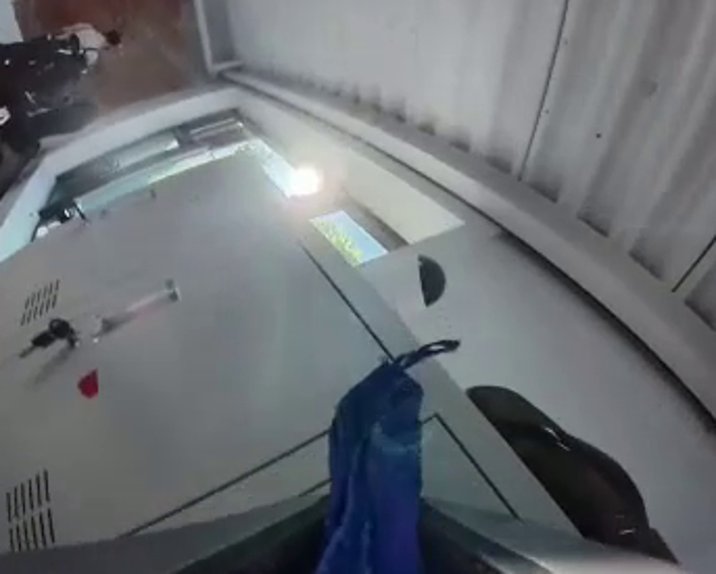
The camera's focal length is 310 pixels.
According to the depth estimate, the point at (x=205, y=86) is 339.4 cm from the camera.
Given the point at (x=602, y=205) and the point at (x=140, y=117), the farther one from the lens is the point at (x=140, y=117).
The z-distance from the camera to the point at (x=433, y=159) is 135.1 cm.
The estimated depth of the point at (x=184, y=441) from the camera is 20.2 cm.
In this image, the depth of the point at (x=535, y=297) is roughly 91.0 cm.
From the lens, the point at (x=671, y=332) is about 66.5 cm away.
